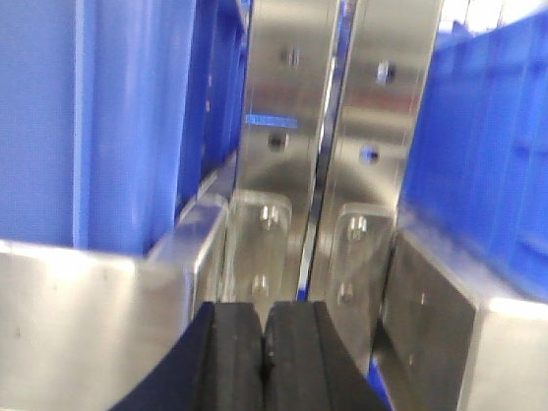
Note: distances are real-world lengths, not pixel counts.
Input: Can you measure the point at (137, 376) to the point at (358, 149)? No need to be exact.
Output: Roughly 189 mm.
Input: What's the distance from my viewpoint to the point at (5, 84)? No need to be exact.
Output: That's 203 mm.
Input: the depth at the point at (358, 149)? No need to be exact.
Output: 312 mm, roughly.
